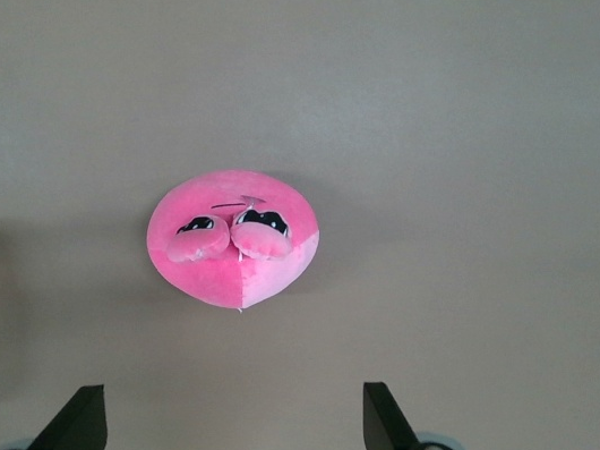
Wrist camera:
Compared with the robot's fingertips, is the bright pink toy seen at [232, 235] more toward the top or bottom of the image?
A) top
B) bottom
A
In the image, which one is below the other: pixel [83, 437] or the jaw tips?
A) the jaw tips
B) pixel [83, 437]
B
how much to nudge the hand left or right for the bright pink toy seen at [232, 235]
1.5 centimetres left.
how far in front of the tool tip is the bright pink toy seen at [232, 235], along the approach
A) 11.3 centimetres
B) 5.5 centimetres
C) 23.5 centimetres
C
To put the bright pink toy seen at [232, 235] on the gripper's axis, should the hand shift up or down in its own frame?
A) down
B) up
B
